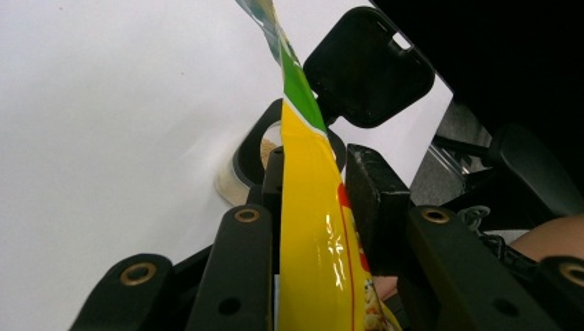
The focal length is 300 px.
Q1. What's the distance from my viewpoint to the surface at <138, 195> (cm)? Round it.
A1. ~24 cm.

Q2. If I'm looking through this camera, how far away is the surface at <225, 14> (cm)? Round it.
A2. ~32 cm.

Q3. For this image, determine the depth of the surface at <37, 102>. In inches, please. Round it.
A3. ~9 in.

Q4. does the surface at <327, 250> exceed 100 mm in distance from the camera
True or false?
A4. False.

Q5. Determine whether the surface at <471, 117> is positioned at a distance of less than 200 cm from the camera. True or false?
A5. True.

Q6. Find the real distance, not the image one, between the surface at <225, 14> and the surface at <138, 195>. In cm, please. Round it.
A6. ~21 cm.

